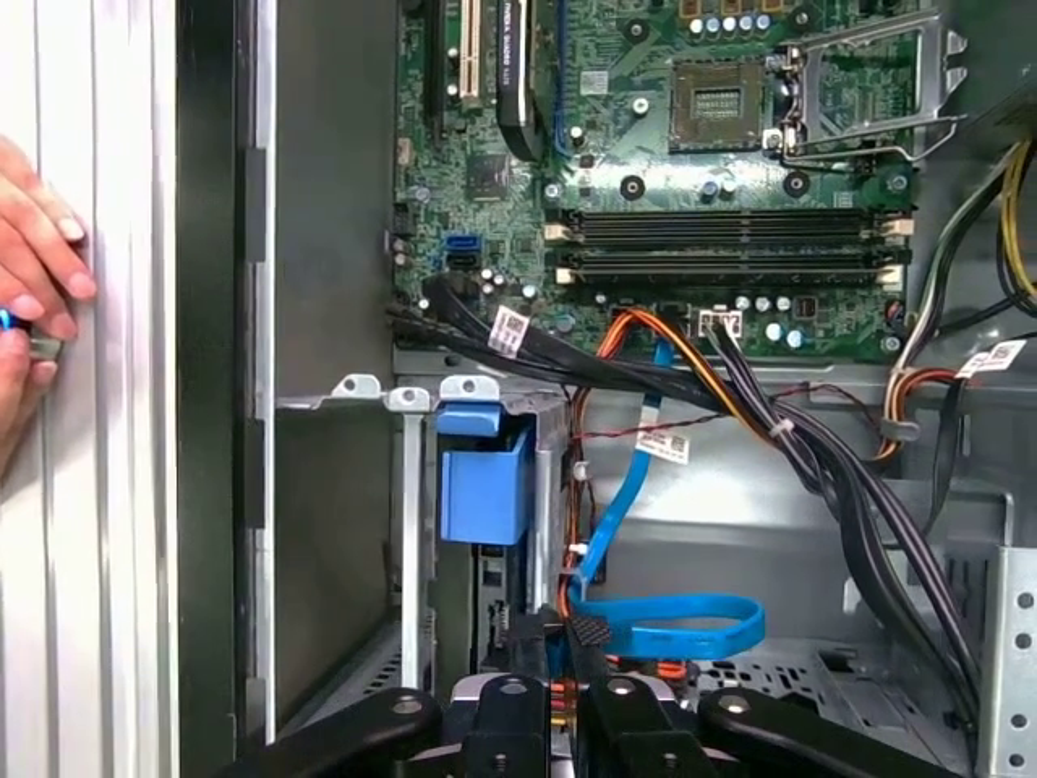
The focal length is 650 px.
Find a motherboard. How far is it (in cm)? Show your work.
Position in the image: (692, 161)
Edges: (396, 161), (915, 182)
Size in pixels = sqrt((915 - 396)^2 + (182 - 161)^2) = 519 px
Actual size ≈ 24.7 cm
Distance from the camera = focal length * actual size / size in pixels = 650 * 24.7 / 519 = 30.9 cm
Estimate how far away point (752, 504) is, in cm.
32.5
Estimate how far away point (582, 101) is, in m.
0.315
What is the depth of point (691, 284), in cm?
30.2
